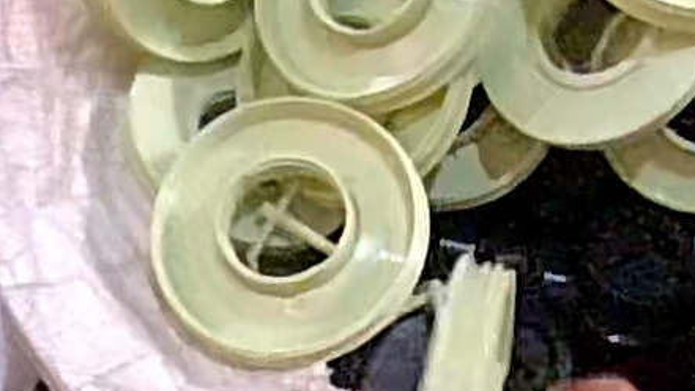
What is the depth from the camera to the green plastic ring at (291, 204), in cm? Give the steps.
Edges: (150, 233), (429, 233)
Actual size parallel to the image plane ≈ 13.3 cm
Size in pixels = 429 − 150 = 279 px
Focal length ≈ 1100 px
Depth = focal length × actual size ÷ size in pixels = 1100 × 13.3 ÷ 279 = 52.4 cm
